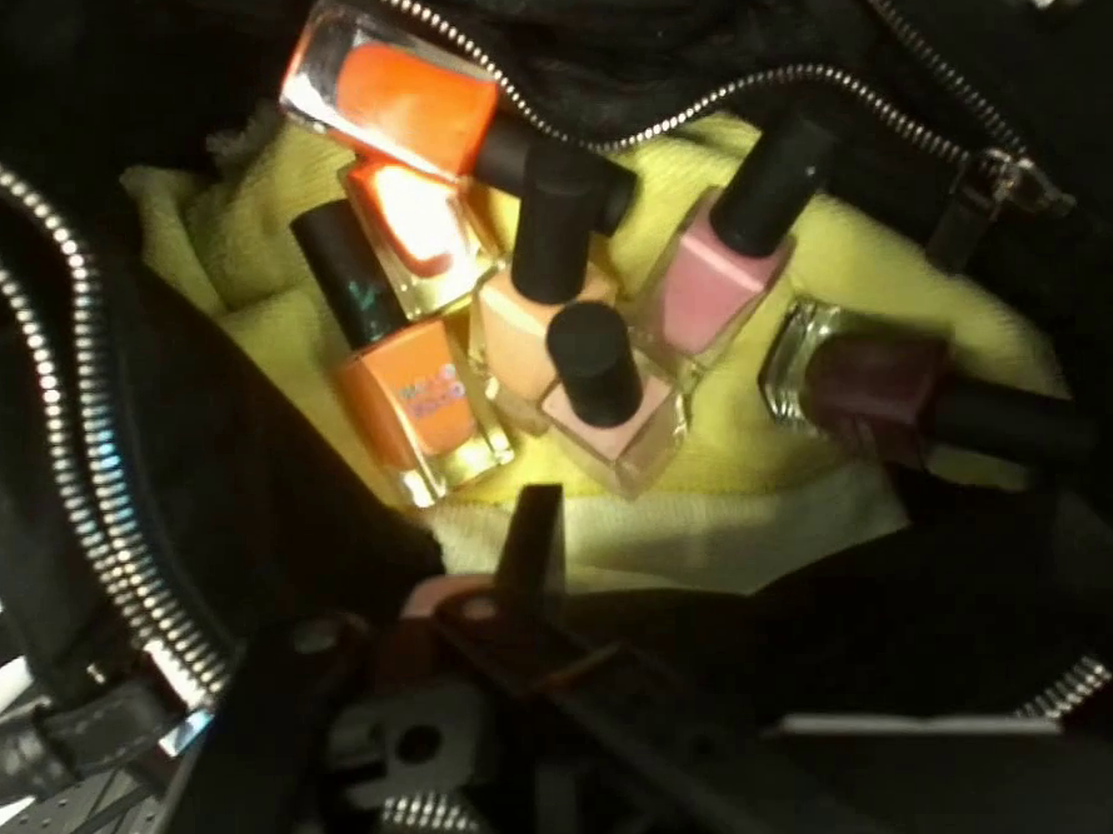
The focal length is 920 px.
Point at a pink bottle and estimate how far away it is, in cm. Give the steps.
Pixel: (727, 254)
Edge pixels: (661, 352), (815, 123)
Span in pixels = √((815 - 661)² + (352 - 123)²) = 276 px
True span ≈ 6.6 cm
Distance = focal length · true span / span in pixels = 920 · 6.6 / 276 = 22.0 cm
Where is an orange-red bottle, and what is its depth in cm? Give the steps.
Pixel: (432, 432)
Edge pixels: (314, 209), (460, 485)
Span in pixels = √((460 - 314)² + (485 - 209)²) = 312 px
True span ≈ 8.1 cm
Distance = focal length · true span / span in pixels = 920 · 8.1 / 312 = 23.9 cm
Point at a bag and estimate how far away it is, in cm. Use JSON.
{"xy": [70, 50], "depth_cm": 17.3}
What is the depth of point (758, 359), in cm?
24.3
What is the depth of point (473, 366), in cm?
24.3
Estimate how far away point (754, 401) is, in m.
0.246
